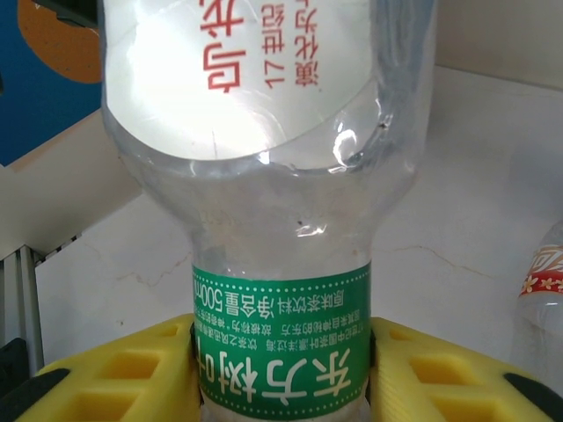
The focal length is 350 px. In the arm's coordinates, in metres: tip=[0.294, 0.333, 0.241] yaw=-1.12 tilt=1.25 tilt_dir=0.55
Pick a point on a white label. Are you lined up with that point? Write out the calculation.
White label: pixel (214, 79)
Going straight down, the gripper lands at: (284, 334)
Error right in the image ≈ 0.007 m, ignoring height (the point only appears left of the landing spot because of the viewpoint)
Error up in the image ≈ 0.017 m
Image right, in the arm's axes = (cos(yaw), sin(yaw)) = (cos(-1.12), sin(-1.12)) = (0.436, -0.900)
Image up, in the arm's axes = (-sin(yaw), cos(yaw)) = (0.900, 0.436)
Move = error right * image right + error up * image up = 0.007 * (0.436, -0.900) + 0.017 * (0.900, 0.436) = (0.018, 0.001) m
Target = tip + move = (0.294, 0.333) + (0.018, 0.001) = (0.312, 0.334) m
Length of the move = sqrt(0.018^2 + 0.001^2) = 0.018 m
Lined up (within 0.02 m)? 0.018 < 0.02, so yes
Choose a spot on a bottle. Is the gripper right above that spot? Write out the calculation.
Bottle: pixel (268, 120)
Going straight down, the gripper lands at: (284, 334)
Error right in the image ≈ 0.015 m, ignoring height (the point only appears left of the landing spot because of the viewpoint)
Error up in the image ≈ 0.010 m
Image right, in the arm's axes = (cos(yaw), sin(yaw)) = (cos(-1.12), sin(-1.12)) = (0.436, -0.900)
Image up, in the arm's axes = (-sin(yaw), cos(yaw)) = (0.900, 0.436)
Move = error right * image right + error up * image up = 0.015 * (0.436, -0.900) + 0.010 * (0.900, 0.436) = (0.016, -0.009) m
Target = tip + move = (0.294, 0.333) + (0.016, -0.009) = (0.310, 0.324) m
Length of the move = sqrt(0.016^2 + (-0.009)^2) = 0.018 m
Lined up (within 0.02 m)? 0.018 < 0.02, so yes
